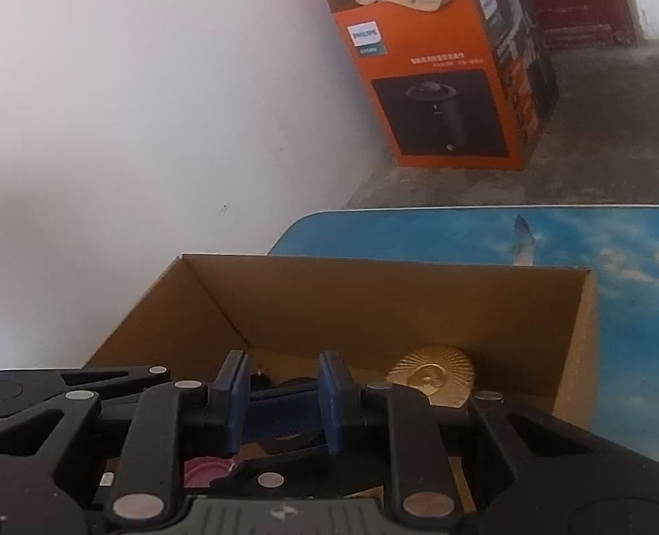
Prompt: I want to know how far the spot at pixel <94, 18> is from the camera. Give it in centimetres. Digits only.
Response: 79.2

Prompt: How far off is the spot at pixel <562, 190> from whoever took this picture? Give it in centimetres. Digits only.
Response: 109.9

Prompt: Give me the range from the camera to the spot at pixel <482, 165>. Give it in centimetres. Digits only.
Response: 128.7

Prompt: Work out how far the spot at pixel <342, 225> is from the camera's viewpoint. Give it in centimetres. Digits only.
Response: 53.8

